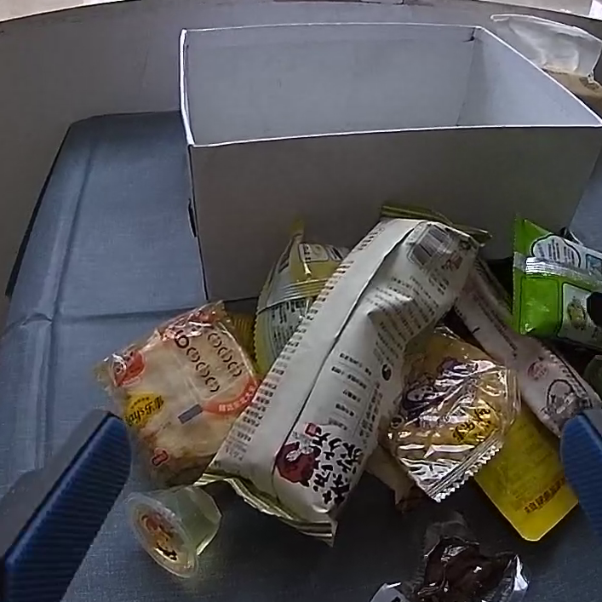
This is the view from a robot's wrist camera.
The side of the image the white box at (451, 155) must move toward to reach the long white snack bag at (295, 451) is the left.
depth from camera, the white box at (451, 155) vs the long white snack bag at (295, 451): farther
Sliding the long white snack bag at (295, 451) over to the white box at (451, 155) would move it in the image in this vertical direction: up.
